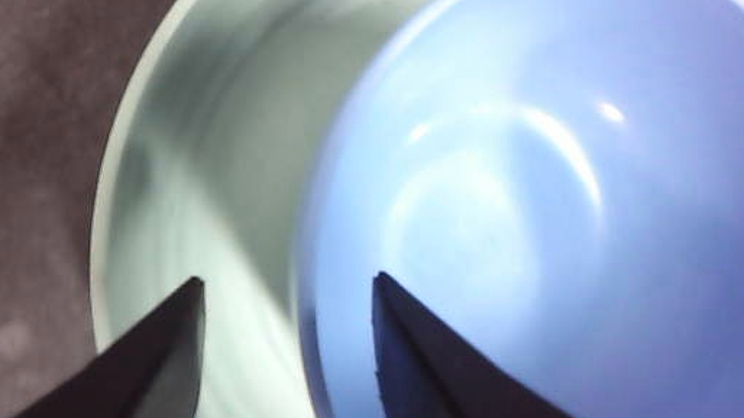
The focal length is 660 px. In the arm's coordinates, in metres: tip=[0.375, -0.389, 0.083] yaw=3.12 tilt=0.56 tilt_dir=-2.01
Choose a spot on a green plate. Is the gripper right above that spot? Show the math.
Green plate: at (225, 122)
Where the gripper would land: (296, 294)
Error right in the picture: about -0.008 m
Error up in the picture: about 0.039 m
Picture right, in the arm's axes = (cos(yaw), sin(yaw)) = (cos(3.12), sin(3.12)) = (-1.000, 0.022)
Picture up, in the arm's axes = (-sin(yaw), cos(yaw)) = (-0.022, -1.000)
Move = error right * picture right + error up * picture up = -0.008 * (-1.000, 0.022) + 0.039 * (-0.022, -1.000) = (0.007, -0.039) m
New position = tip + move = (0.375, -0.389) + (0.007, -0.039) = (0.382, -0.428) m
Distance to move = sqrt(0.007^2 + (-0.039)^2) = 0.040 m
Lined up (within 0.02 m)? 0.040 >= 0.02, so no
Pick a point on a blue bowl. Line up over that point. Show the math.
Blue bowl: at (542, 224)
Where the gripper would land: (296, 294)
Error right in the picture: about 0.080 m
Error up in the picture: about 0.014 m
Picture right, in the arm's axes = (cos(yaw), sin(yaw)) = (cos(3.12), sin(3.12)) = (-1.000, 0.022)
Picture up, in the arm's axes = (-sin(yaw), cos(yaw)) = (-0.022, -1.000)
Move = error right * picture right + error up * picture up = 0.080 * (-1.000, 0.022) + 0.014 * (-0.022, -1.000) = (-0.080, -0.012) m
New position = tip + move = (0.375, -0.389) + (-0.080, -0.012) = (0.295, -0.401) m
Distance to move = sqrt((-0.080)^2 + (-0.012)^2) = 0.081 m
Already lined up (within 0.02 m)? 0.081 >= 0.02, so no
